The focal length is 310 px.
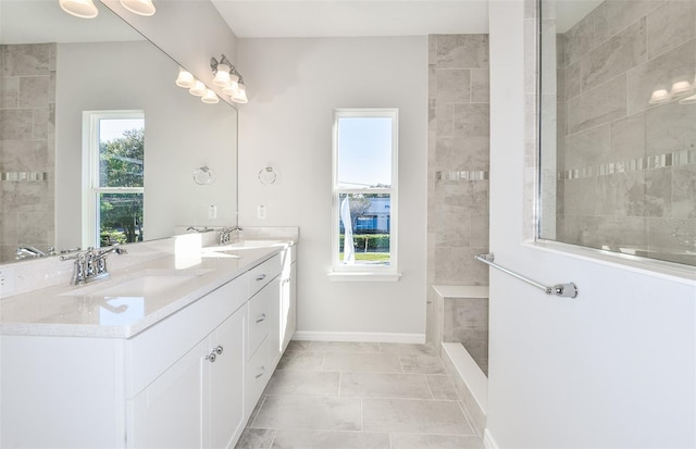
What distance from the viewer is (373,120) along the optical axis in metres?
2.93

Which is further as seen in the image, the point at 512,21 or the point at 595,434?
the point at 512,21

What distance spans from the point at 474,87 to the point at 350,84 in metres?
1.11

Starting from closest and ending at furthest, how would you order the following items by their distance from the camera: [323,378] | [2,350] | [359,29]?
1. [2,350]
2. [323,378]
3. [359,29]

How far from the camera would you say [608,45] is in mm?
1463

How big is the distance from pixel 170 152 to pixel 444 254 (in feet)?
7.56

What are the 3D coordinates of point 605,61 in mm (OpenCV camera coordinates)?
(1189, -754, 1451)

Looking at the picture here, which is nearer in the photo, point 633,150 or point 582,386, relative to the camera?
point 582,386

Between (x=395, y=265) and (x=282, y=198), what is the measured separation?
1.23 metres

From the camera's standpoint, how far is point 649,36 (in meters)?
1.41

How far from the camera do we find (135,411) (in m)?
0.81

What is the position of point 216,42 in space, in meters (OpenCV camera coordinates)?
(-1.06, -1.47, 2.54)

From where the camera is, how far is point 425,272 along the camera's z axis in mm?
2893

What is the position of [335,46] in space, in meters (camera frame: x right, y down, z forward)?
(-0.11, -1.64, 2.88)

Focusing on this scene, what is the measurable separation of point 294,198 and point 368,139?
0.88 meters

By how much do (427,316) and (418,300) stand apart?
0.17 meters

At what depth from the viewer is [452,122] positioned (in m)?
2.84

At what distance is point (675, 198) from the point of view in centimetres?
116

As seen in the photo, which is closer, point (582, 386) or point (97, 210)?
point (582, 386)

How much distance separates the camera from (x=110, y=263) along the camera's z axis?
147 centimetres

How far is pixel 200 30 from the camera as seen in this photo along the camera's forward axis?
2.30 m

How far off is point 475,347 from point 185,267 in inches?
86.4

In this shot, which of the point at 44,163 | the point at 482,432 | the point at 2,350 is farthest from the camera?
the point at 482,432
